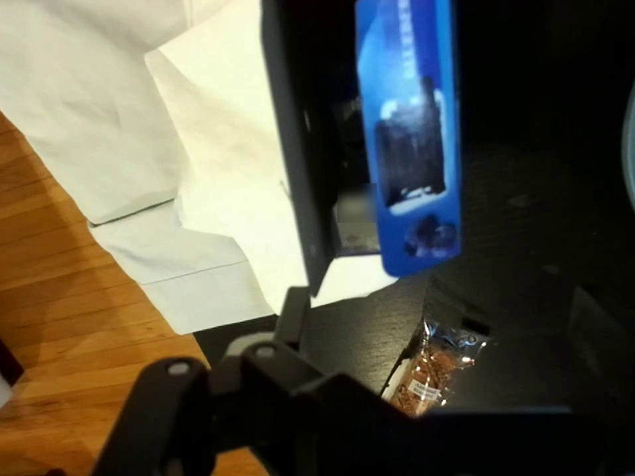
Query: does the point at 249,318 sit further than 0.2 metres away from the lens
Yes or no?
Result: yes
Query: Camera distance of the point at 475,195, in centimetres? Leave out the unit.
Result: 26.9
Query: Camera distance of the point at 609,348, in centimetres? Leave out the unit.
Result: 13.0
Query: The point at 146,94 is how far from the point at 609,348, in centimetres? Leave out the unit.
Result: 24.2
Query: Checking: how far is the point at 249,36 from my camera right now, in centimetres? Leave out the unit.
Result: 23.1
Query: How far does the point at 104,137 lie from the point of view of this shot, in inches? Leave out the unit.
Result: 11.1
